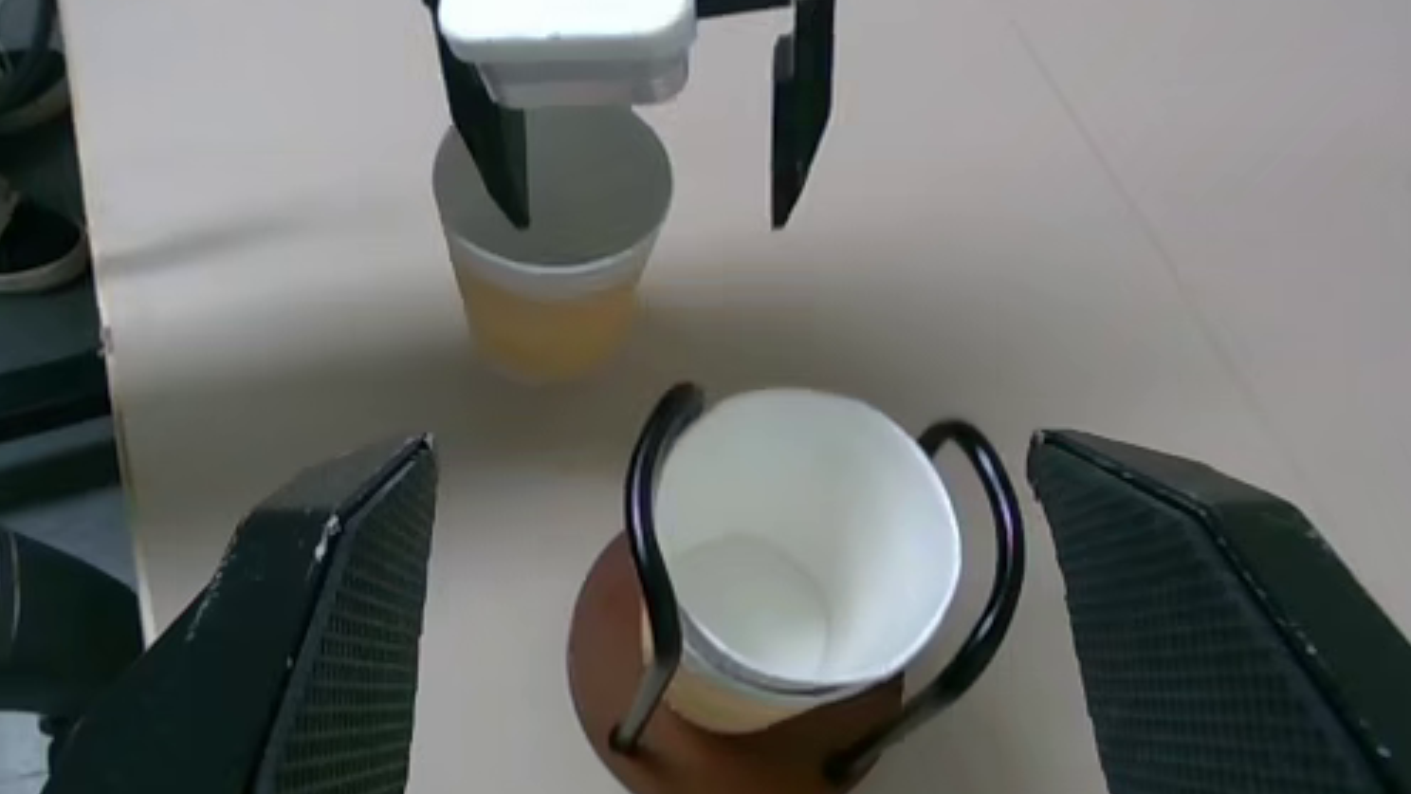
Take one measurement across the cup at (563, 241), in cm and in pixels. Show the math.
Actual size ≈ 6.5 cm
Edge pixels: (454, 267), (665, 218)
Size in pixels = √((665 - 454)² + (267 - 218)²) = 217 px
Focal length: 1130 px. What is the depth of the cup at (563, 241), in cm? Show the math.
Depth = focal length × actual size / size in pixels = 1130 × 6.5 / 217 = 33.8 cm
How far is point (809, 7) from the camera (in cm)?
23.3
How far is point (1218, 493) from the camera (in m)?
0.080
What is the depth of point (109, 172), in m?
0.424
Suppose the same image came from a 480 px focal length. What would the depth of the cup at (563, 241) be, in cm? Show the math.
Depth = focal length × actual size / size in pixels = 480 × 6.5 / 217 = 14.4 cm
